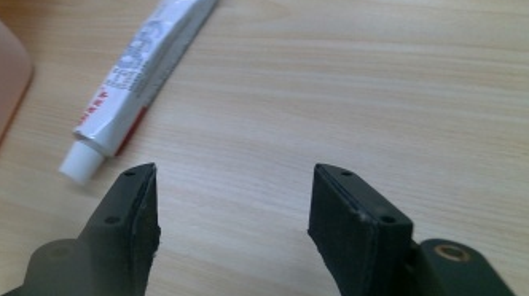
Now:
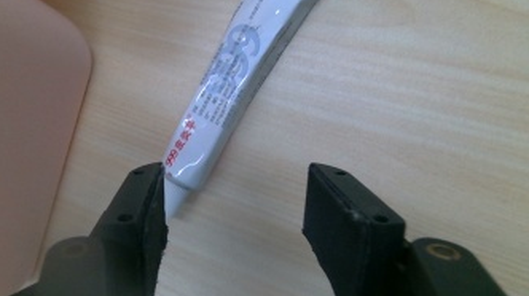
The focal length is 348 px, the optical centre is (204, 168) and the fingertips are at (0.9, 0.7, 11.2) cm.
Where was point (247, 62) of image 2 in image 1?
[152, 43]
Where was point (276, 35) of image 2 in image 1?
[176, 24]
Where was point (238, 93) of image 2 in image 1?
[143, 64]
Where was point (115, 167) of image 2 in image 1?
[40, 157]
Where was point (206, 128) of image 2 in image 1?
[116, 94]
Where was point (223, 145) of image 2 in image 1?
[135, 118]
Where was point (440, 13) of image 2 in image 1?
[307, 7]
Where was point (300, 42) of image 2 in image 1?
[203, 38]
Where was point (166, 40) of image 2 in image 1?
[95, 51]
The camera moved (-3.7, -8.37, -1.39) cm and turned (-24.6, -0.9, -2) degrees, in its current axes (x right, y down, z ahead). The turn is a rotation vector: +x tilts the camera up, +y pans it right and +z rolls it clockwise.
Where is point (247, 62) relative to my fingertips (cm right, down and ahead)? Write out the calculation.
Same point in image 1: (152, 43)
Lens distortion: small
With the camera's turn undone = (152, 43) rotated by (24.6, 0.9, 2) degrees = (151, -174)
Parallax in y = -174 - 62 = -236 px
Pixels from centre = -174 - 168 = -342 px
Depth = (focal length * move down - pixels from centre * move ahead) / parallax = (348 * (-8.37) - (-342) * (-1.39)) / (-236) = (-2912.76 - 475.38) / (-236) = -3388.14 / (-236) = 14.4 cm
Right of the camera = (x - centre x) * depth / focal length = (247 - 204) * 14.4 / 348 = 1.8 cm
Down from the camera = (y - centre y) * depth / focal length = (62 - 168) * 14.4 / 348 = -4.4 cm
From the fingertips = (right, down, depth) - fingertips = (1.8, -4.4, 14.4) - (0.9, 0.7, 11.2) = (0.9, -5.1, 3.2) cm
Between the fingers? no
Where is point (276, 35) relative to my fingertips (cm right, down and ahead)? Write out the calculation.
Same point in image 1: (176, 24)
Lens distortion: small
With the camera's turn undone = (176, 24) rotated by (24.6, 0.9, 2) degrees = (183, -207)
Parallax in y = -207 - 35 = -242 px
Pixels from centre = -207 - 168 = -375 px
Depth = (focal length * move down - pixels from centre * move ahead) / parallax = (348 * (-8.37) - (-375) * (-1.39)) / (-242) = (-2912.76 - 521.25) / (-242) = -3434.01 / (-242) = 14.2 cm
Right of the camera = (x - centre x) * depth / focal length = (276 - 204) * 14.2 / 348 = 2.9 cm
Down from the camera = (y - centre y) * depth / focal length = (35 - 168) * 14.2 / 348 = -5.4 cm
From the fingertips = (right, down, depth) - fingertips = (2.9, -5.4, 14.2) - (0.9, 0.7, 11.2) = (2.0, -6.1, 3.0) cm
Between the fingers? no
